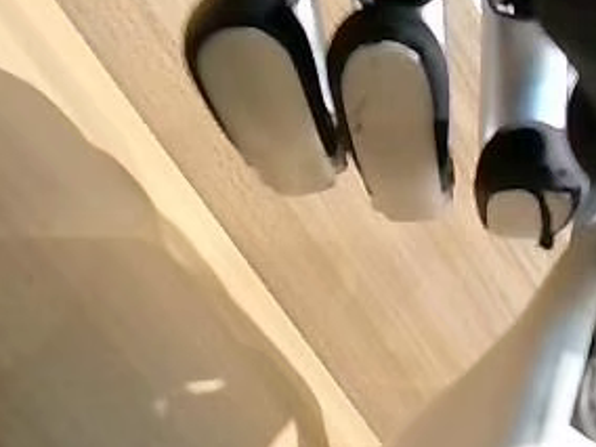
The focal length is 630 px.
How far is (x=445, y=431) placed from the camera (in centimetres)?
7.9

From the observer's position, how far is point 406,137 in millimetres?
96

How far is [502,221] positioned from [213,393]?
0.051m

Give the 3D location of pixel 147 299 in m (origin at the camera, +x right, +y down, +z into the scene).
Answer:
(-0.020, 0.011, 0.096)

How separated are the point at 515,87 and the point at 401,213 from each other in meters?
0.029

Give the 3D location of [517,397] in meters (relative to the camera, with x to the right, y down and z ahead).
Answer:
(0.025, 0.020, 0.068)

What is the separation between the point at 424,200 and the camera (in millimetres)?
105

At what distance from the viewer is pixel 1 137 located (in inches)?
3.60

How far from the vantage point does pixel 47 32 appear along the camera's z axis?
0.104 metres

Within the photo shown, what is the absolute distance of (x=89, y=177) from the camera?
0.098 m

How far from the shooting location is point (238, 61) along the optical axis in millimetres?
90

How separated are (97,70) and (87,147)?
0.014m

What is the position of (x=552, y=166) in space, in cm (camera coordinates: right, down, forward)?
(3.8, -0.9, 9.0)

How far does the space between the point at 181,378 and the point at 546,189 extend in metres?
0.059

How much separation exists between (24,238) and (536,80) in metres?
0.072

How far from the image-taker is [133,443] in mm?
86

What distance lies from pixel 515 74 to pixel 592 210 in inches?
0.94

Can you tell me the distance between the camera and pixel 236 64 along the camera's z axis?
90 mm
